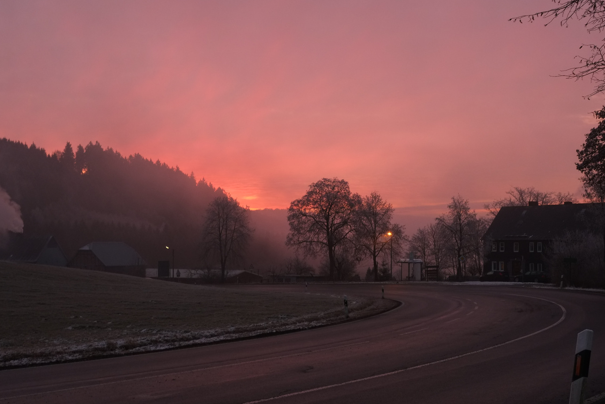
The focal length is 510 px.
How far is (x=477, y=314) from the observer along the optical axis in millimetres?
22200

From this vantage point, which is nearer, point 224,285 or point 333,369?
point 333,369

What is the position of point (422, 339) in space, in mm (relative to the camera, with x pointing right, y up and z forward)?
(3519, -4042, 14900)

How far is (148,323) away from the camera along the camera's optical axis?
822 inches

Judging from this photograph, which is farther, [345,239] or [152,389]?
[345,239]

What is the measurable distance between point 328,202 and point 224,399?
61.6m

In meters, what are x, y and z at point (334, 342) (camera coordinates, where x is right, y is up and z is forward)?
(0.93, -4.11, 14.87)

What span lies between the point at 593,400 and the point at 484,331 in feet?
28.6

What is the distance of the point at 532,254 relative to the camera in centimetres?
7556

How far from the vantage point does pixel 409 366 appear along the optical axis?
35.8 ft

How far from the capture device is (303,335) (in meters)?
16.9

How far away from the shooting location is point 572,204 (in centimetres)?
7687

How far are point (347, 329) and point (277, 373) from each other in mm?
8227

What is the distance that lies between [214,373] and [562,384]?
22.0 ft

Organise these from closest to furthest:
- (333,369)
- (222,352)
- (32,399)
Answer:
(32,399) → (333,369) → (222,352)

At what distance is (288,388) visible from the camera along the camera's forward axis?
907 cm

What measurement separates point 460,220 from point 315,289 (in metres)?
36.7

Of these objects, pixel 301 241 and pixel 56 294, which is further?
pixel 301 241

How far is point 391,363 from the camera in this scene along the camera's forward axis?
1123cm

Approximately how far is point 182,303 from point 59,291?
9.72 m

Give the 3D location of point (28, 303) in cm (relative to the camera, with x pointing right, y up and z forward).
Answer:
(-1380, -510, 2583)

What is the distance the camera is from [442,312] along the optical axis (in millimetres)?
23611

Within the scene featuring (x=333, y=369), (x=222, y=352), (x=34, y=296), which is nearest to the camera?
(x=333, y=369)
